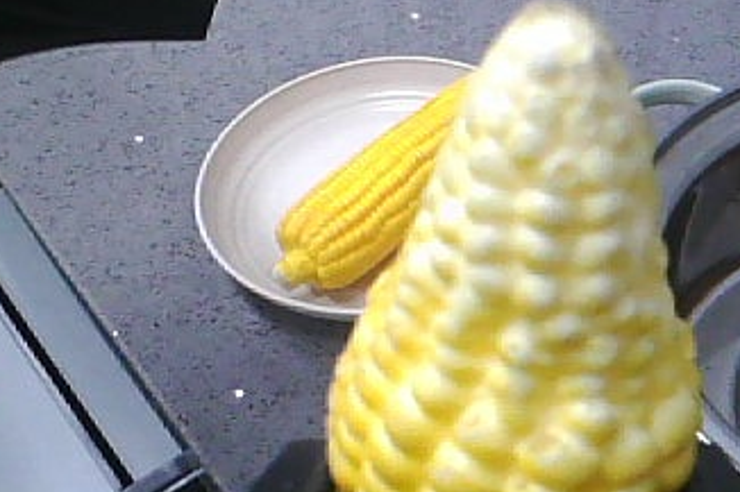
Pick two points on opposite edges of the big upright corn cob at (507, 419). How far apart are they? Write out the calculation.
Actual span ≈ 3.5 cm
Endpoints: (329, 404), (695, 435)
Apparent span = √((695 − 329)² + (435 − 404)²) = 367 px
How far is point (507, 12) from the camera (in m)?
0.74
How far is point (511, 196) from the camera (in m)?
0.09
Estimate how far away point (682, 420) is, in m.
0.10
